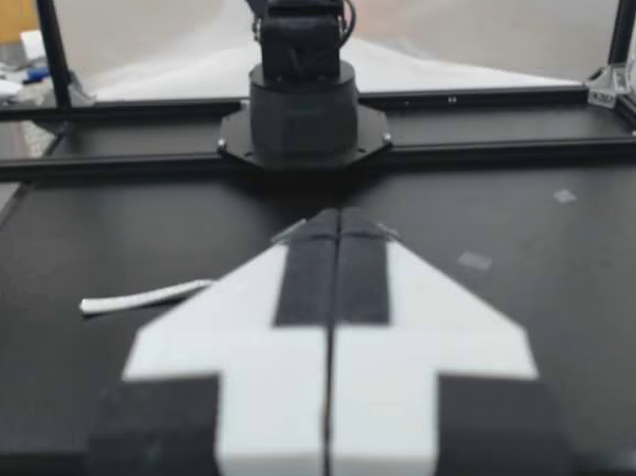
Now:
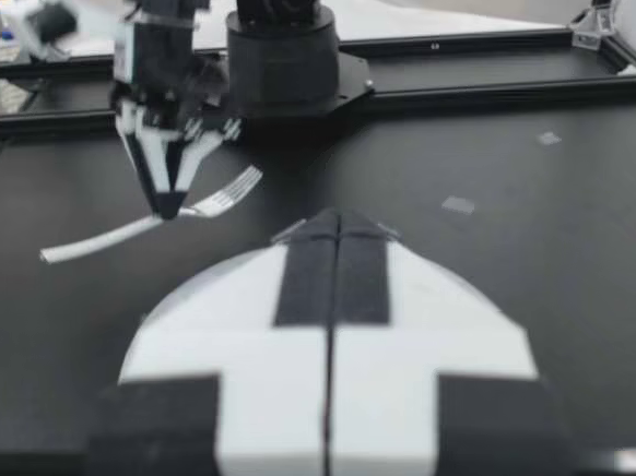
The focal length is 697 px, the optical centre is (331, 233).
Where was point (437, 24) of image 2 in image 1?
[455, 78]
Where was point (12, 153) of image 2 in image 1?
[37, 196]
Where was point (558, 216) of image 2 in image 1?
[573, 276]
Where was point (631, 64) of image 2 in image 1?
out of view
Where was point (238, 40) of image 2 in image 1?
[261, 94]
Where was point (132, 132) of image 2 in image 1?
moved
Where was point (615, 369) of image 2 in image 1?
[629, 435]
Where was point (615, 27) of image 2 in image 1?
[631, 86]
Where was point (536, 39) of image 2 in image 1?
[552, 96]
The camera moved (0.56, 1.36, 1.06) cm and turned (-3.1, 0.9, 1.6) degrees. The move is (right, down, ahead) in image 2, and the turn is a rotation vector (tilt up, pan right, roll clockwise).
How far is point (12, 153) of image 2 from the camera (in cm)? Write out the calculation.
Same point in image 1: (37, 196)
Lens distortion: small
With the camera's turn undone = (37, 196) rotated by (3.1, -0.9, -1.6) degrees = (21, 166)
Parallax in y = 166 − 153 = 13 px
Pixels from centre = 166 − 233 = -67 px
Depth = (focal length × move down − pixels from centre × move ahead) / parallax = (697 × 1.36 − (-67) × 1.06) / 13 = (947.92 − (-71.02)) / 13 = 1018.94 / 13 = 78.4 cm
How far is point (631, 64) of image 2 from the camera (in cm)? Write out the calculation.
Same point in image 1: out of view, so can't triangulate
Estimated depth ≈ 88.1 cm
